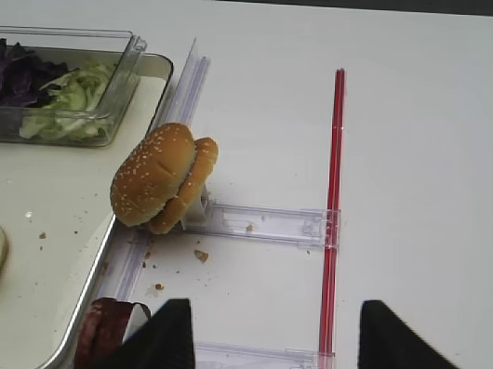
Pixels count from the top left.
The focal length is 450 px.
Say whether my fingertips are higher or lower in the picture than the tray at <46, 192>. lower
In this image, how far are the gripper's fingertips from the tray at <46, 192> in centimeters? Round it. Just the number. 38
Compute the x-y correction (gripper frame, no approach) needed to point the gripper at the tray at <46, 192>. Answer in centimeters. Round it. 21 left; 7 down
